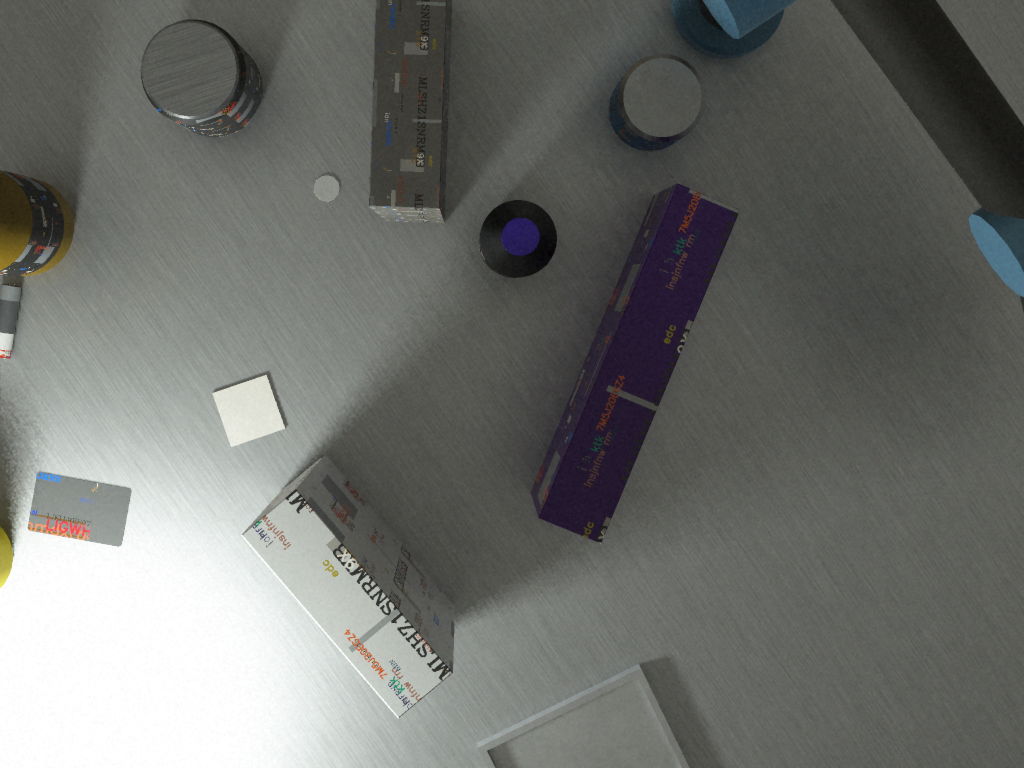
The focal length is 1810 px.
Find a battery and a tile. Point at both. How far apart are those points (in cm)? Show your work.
Battery: at (8, 317), depth: about 160.4 cm
Tile: at (248, 410), depth: about 162.8 cm
Difference across the image: about 22.5 cm
Depth difference = 162.8 - 160.4 = 2.4 cm
Straight-line distance = sqrt(difference across the image^2 + depth difference^2) = sqrt(22.5^2 + 2.4^2) = 22.6 cm
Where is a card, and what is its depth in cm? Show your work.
Pixel: (79, 509)
Edges: (32, 501), (126, 518)
Size in the image = sqrt((126 - 32)^2 + (518 - 501)^2) = 96 px
Actual size: about 8.6 cm
Depth = focal length * actual size / size in the image = 1810 * 8.6 / 96 = 162.1 cm
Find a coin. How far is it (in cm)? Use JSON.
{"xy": [326, 188], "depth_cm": 162.0}
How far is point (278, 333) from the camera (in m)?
1.628
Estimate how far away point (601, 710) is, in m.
1.651
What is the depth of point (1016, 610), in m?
1.659
